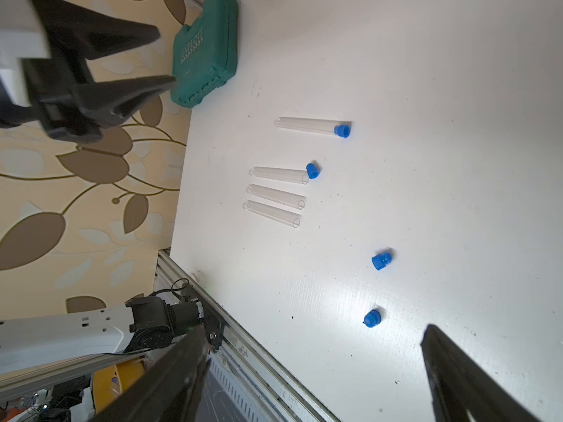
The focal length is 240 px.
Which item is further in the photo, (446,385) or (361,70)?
(361,70)

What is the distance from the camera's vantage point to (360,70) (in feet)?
1.03

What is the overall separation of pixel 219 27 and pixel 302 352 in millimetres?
620

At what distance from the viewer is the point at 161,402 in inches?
3.01

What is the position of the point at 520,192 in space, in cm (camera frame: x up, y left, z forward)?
(1.6, -21.6, 18.8)

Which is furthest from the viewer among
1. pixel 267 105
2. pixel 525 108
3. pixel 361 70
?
pixel 267 105

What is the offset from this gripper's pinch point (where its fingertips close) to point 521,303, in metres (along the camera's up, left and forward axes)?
(-0.027, -0.199, 0.090)

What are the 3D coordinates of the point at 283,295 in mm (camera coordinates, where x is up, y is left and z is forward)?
(-131, -6, 399)

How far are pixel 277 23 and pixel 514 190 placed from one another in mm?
467

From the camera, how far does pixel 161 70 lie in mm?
700

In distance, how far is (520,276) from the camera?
0.19 m

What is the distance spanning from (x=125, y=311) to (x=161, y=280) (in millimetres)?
294

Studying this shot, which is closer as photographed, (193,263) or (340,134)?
(340,134)

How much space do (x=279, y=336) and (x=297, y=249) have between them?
5.55 inches

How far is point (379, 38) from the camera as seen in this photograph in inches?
11.68

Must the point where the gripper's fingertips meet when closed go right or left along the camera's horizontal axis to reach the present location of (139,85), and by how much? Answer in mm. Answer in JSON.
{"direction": "left", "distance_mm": 148}

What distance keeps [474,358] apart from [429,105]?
24.8 centimetres

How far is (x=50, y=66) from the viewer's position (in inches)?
8.77

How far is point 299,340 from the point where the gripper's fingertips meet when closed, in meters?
0.31

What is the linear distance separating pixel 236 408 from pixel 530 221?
54.0 cm

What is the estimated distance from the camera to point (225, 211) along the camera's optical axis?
54.5cm

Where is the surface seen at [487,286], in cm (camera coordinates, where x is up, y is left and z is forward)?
(-6.7, -19.5, 20.3)

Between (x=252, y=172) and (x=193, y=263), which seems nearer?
(x=252, y=172)

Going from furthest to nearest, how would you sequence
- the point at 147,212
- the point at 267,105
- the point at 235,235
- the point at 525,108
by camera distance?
the point at 147,212 → the point at 235,235 → the point at 267,105 → the point at 525,108

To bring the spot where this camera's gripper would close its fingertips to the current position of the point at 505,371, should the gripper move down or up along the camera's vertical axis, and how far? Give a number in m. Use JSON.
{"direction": "down", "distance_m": 0.086}

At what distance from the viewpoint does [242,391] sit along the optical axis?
0.46m

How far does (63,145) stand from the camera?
2.020 feet
